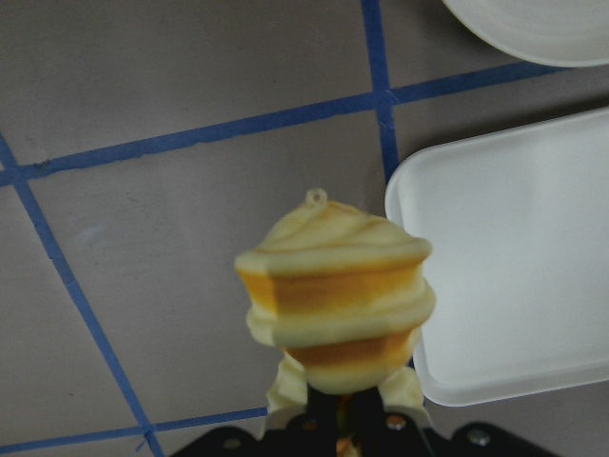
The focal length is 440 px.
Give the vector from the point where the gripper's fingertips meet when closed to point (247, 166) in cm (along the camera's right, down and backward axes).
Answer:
(-4.9, -9.7, -12.2)

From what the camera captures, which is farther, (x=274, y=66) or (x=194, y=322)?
(x=194, y=322)

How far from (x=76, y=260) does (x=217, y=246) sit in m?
0.10

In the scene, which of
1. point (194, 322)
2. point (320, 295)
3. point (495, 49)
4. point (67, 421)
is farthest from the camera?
point (67, 421)

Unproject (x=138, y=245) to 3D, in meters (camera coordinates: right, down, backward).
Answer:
(-0.116, 0.011, -0.306)

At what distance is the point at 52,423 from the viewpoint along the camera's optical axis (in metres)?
0.38

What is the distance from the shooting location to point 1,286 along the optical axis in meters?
0.32

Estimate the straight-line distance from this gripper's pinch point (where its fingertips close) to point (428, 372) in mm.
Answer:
218

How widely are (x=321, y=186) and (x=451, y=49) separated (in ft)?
0.36

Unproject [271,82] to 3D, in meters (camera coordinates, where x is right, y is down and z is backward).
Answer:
(-0.020, -0.086, -0.259)

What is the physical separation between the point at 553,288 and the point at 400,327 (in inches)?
9.60

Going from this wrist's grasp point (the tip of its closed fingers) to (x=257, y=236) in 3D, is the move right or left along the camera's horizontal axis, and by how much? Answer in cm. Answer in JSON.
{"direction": "left", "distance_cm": 4.5}

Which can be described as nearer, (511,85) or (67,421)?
(511,85)

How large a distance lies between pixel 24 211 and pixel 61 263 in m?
0.04

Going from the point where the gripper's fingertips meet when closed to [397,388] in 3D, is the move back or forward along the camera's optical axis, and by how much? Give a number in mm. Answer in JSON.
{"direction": "back", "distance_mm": 19}

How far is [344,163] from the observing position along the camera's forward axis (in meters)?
0.28

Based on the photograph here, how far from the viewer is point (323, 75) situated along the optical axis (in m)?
0.26

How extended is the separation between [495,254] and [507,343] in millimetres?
83

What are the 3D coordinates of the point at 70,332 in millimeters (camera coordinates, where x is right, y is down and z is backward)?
(-181, 80, -340)

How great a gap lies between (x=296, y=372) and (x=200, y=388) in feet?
0.85

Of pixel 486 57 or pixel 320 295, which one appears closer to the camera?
pixel 320 295

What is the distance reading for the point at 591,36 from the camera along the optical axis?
238mm

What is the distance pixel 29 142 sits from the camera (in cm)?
27.4

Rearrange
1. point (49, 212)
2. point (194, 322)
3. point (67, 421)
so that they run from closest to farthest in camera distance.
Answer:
point (49, 212) < point (194, 322) < point (67, 421)

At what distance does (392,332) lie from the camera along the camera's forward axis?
13.1 cm

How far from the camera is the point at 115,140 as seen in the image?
0.27m

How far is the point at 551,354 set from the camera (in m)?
0.35
